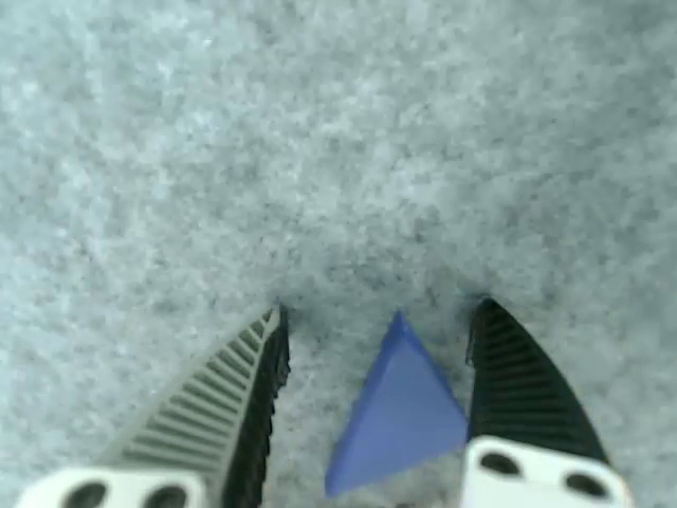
<question>Give the pixel coordinates of a blue triangle.</question>
<answer><397, 406></answer>
